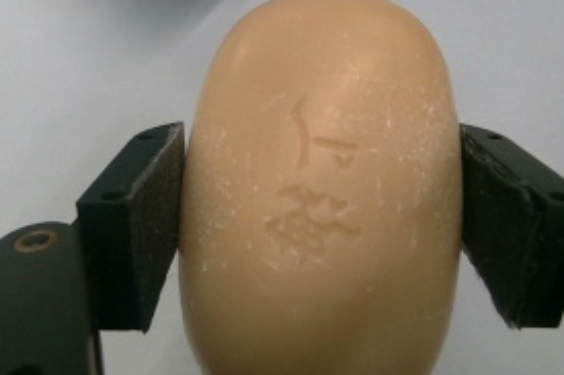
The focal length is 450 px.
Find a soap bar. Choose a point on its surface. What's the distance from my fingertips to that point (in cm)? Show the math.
Where the fingertips would meet: at (307, 146), depth ≈ 10.8 cm
Soap bar: at (320, 189), depth ≈ 8.0 cm
Forward = object depth − fingertip depth = 8.0 − 10.8 = -2.8 cm
Right of the fingertips ≈ 0.1 cm
Down from the fingertips ≈ 0.9 cm
Total distance = √(forward² + right² + down²) = √((-2.8)² + 0.1² + 0.9²) = 2.9 cm
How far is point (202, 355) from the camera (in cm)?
8.6
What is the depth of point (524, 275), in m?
0.076
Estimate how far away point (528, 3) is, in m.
0.198
